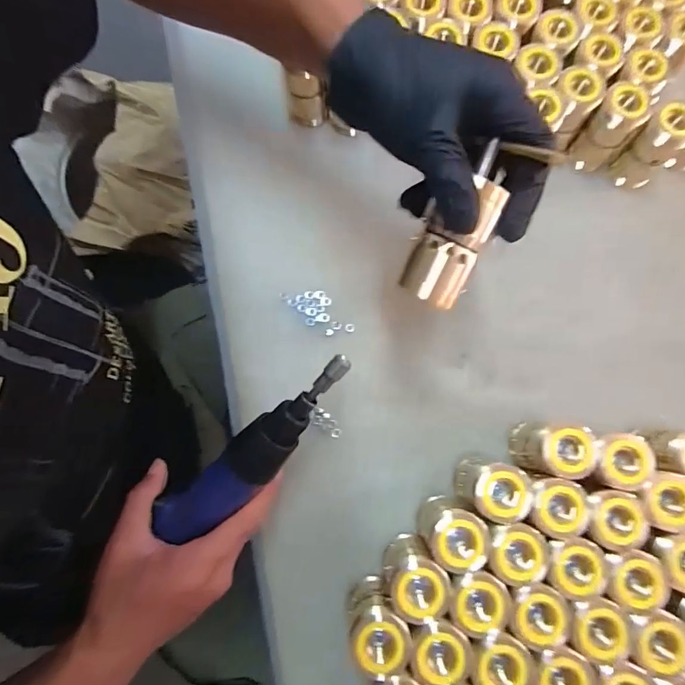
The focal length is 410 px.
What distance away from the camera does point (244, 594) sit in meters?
0.510

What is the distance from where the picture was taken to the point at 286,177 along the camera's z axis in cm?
41.4

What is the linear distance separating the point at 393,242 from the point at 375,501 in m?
0.239

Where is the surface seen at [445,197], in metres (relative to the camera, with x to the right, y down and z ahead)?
(0.052, -0.072, 0.206)

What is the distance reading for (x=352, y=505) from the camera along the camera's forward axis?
0.356 m

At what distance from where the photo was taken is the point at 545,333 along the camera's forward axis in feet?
1.241

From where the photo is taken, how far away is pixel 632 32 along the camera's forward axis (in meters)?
0.370

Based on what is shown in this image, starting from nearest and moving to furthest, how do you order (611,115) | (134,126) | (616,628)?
(616,628), (611,115), (134,126)

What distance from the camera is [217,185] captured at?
408 millimetres

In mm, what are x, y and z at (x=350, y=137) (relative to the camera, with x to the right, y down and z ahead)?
(11, -212, 436)

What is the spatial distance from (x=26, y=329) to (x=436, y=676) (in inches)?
14.00

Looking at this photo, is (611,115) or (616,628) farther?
(611,115)

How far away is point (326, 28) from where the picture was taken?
0.730ft

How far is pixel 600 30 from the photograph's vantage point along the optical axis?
367 mm

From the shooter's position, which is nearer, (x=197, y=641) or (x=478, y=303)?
(x=478, y=303)

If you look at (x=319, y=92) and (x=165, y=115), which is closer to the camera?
(x=319, y=92)

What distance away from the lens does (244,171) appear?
410 mm

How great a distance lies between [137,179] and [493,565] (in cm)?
63.4

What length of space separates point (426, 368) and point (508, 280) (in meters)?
0.112

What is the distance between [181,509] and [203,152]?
31.8cm

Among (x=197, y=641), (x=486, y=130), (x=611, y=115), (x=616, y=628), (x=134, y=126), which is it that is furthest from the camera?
(x=134, y=126)

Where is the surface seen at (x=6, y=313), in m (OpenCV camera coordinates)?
(-0.207, -0.018, 0.274)

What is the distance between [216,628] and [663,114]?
0.698 metres
